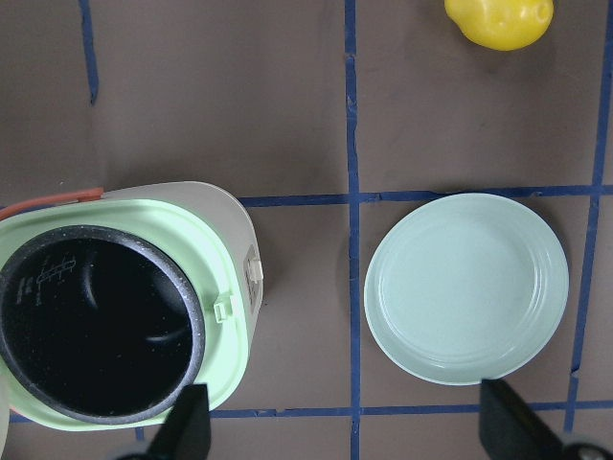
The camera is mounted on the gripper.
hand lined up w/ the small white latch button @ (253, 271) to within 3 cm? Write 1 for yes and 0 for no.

0

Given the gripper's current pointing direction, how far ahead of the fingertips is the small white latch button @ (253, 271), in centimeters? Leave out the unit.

19.7

